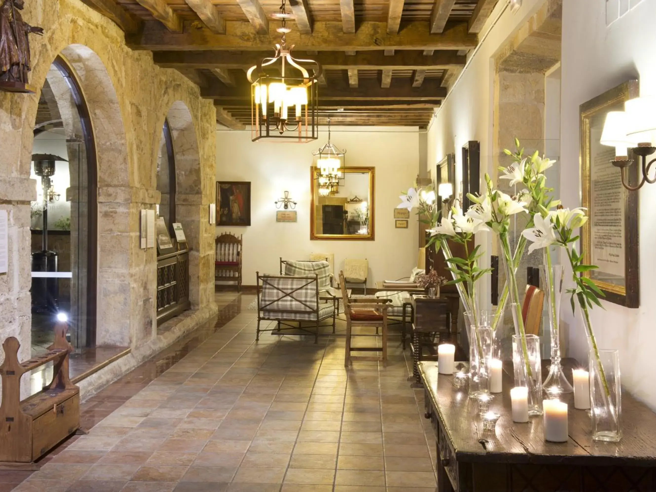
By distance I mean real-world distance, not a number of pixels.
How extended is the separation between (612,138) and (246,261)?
11019mm

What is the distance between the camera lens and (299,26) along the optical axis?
239 inches

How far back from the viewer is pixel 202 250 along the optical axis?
9445mm

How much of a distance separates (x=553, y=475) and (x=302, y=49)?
503 cm

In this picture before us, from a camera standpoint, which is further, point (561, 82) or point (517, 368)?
point (561, 82)

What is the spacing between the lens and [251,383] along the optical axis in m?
5.98

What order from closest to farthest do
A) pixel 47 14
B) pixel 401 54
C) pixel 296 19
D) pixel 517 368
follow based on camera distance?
pixel 517 368
pixel 47 14
pixel 296 19
pixel 401 54

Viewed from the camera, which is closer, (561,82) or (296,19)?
(561,82)

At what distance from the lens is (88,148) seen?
6.27m

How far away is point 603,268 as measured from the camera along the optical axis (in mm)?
3215

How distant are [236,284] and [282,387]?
7629mm

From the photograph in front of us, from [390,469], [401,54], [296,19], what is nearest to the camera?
[390,469]

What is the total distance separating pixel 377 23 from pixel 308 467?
13.5ft

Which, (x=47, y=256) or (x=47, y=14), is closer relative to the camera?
(x=47, y=14)

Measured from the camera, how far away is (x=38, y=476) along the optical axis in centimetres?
370

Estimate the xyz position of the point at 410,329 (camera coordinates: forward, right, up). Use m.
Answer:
(8.67, 1.04, -1.06)

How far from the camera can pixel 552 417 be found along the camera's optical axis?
7.15 ft

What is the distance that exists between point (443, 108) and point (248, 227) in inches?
195

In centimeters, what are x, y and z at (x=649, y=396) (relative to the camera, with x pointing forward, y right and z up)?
(272, 127, -59)

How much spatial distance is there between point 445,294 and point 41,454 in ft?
13.3

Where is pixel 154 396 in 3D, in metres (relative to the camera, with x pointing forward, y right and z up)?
(5.44, -1.38, -1.20)

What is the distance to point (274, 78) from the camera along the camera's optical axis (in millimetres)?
4935

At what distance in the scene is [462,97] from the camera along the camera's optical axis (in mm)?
7793
